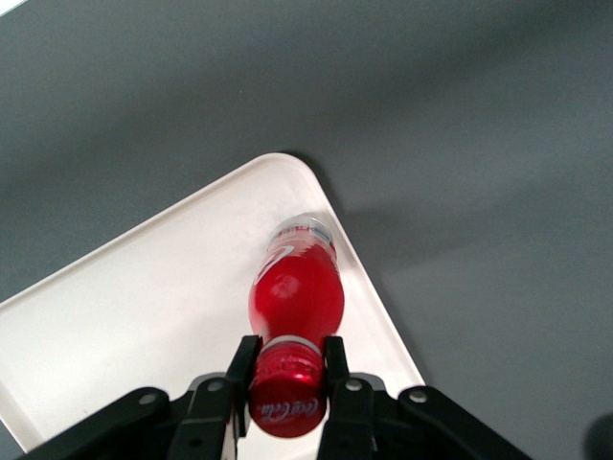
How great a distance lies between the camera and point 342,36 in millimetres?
274

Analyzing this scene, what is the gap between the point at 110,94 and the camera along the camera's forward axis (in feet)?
0.950

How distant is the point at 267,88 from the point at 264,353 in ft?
0.711

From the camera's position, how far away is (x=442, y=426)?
0.291 ft

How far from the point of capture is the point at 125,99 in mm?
290

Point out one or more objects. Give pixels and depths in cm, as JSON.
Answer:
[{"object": "coke bottle", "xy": [294, 292], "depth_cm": 16.9}]

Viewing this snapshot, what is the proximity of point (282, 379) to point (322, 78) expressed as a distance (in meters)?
0.232

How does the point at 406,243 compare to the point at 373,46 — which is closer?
the point at 373,46

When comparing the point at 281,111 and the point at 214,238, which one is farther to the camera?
the point at 214,238

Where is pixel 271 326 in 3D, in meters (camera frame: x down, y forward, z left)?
(0.040, 0.156, 0.017)

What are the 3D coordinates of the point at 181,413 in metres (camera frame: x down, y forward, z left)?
(0.051, 0.102, 0.036)

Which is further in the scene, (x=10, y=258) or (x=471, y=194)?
(x=10, y=258)

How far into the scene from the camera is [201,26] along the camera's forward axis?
0.908ft

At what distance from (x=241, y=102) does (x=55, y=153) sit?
162mm

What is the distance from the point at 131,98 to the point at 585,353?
433mm

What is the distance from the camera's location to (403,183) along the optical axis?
0.294 meters

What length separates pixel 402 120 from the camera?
28.4 centimetres

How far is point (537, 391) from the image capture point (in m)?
0.324
